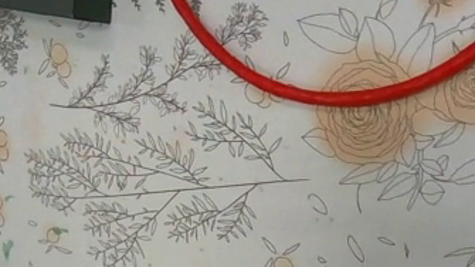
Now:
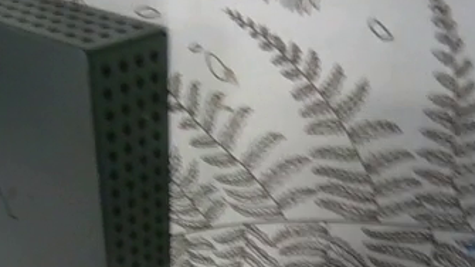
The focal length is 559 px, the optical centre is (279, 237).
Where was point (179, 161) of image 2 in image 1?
out of view
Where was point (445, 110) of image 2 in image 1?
out of view
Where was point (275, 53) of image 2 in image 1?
out of view
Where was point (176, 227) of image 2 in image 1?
out of view
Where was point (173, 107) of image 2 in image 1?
out of view
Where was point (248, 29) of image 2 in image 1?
out of view
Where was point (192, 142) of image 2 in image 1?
out of view
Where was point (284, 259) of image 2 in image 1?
out of view
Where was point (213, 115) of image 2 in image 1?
out of view
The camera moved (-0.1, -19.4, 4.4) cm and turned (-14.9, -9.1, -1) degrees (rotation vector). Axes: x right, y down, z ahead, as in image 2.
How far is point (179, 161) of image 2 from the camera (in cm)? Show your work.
Match in image 1: out of view, so can't triangulate
Depth by eye ≈ 14.7 cm
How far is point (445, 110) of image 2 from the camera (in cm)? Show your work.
Match in image 1: out of view, so can't triangulate
Depth by eye ≈ 10.6 cm
